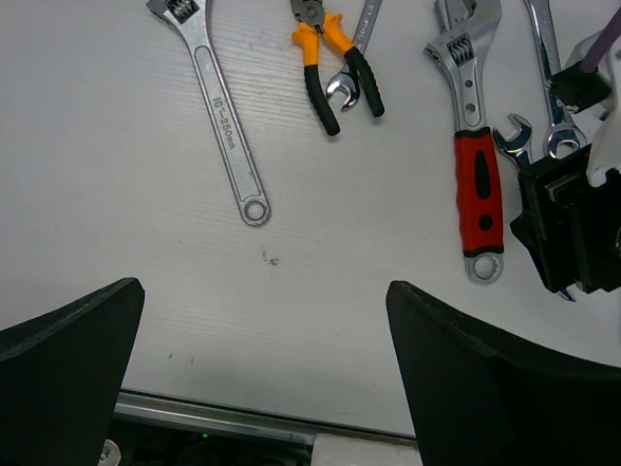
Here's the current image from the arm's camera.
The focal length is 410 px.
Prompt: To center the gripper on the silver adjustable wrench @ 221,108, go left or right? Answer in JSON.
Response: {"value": "left"}

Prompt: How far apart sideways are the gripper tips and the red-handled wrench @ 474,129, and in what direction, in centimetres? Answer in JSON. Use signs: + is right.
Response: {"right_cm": 16.8}

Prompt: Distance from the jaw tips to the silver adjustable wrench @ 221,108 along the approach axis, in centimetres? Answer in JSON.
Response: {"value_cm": 22.5}

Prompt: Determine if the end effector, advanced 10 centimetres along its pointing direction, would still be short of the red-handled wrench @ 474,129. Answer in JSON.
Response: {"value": true}

